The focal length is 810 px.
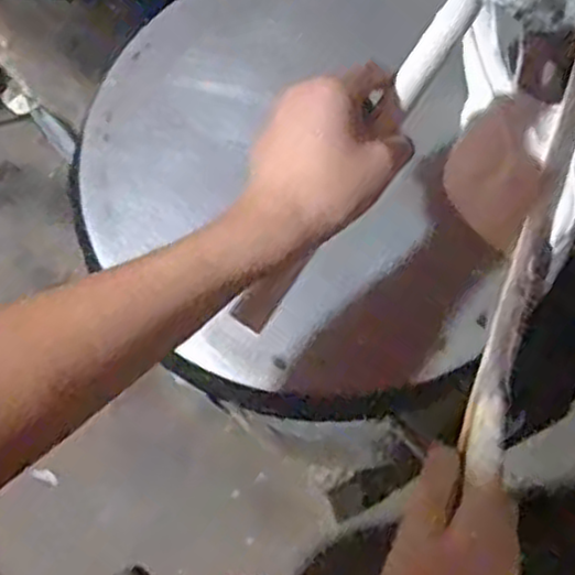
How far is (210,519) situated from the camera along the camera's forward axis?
1.309 m

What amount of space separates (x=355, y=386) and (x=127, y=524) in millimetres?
855

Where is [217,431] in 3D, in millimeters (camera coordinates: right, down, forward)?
(-104, 218, 1336)

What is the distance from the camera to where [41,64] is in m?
0.957

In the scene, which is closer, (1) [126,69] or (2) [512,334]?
(2) [512,334]

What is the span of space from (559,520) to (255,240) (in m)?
1.180

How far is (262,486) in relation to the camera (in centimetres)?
131.3

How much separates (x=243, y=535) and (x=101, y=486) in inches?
8.98

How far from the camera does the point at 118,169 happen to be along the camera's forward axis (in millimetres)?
627

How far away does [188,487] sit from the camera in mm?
1321

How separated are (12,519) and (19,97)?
64.4 centimetres

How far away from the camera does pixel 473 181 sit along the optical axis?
567 mm

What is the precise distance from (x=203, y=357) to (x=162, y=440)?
0.819 meters

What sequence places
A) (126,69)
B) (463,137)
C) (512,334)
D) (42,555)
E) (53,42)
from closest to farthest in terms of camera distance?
(512,334) < (463,137) < (126,69) < (53,42) < (42,555)

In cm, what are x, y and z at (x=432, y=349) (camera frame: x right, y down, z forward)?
(9.9, 4.1, 55.4)

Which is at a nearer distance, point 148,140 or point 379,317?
point 379,317

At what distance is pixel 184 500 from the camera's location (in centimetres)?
131.8

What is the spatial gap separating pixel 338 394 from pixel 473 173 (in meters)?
0.181

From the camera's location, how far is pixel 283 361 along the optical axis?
0.559 metres

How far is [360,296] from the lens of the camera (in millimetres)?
566

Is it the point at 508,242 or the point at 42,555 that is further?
the point at 42,555

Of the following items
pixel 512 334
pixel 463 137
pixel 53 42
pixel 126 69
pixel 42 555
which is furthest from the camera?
pixel 42 555

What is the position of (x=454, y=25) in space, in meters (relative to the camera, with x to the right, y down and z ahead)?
(0.101, -0.159, 0.470)
